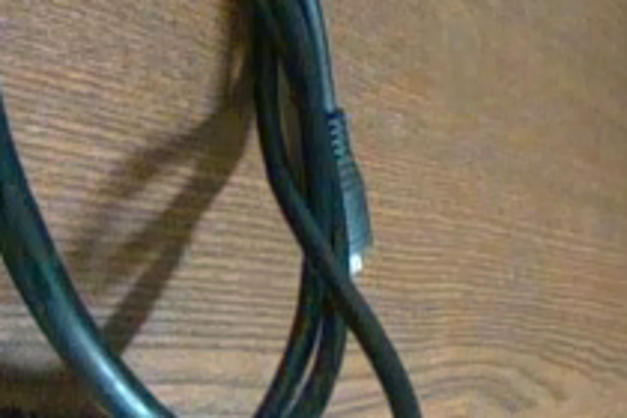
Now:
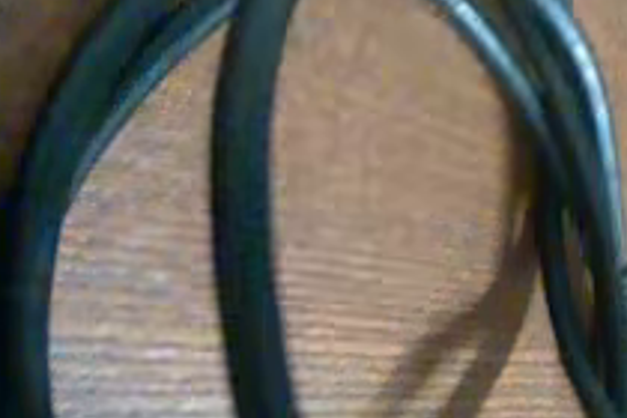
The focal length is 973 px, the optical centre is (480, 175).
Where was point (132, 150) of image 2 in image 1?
out of view
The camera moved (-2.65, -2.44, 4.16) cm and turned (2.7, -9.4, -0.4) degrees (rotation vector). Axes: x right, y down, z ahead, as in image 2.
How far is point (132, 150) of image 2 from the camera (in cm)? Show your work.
Same point in image 1: out of view, so can't triangulate
Depth by eye ~ 12.3 cm
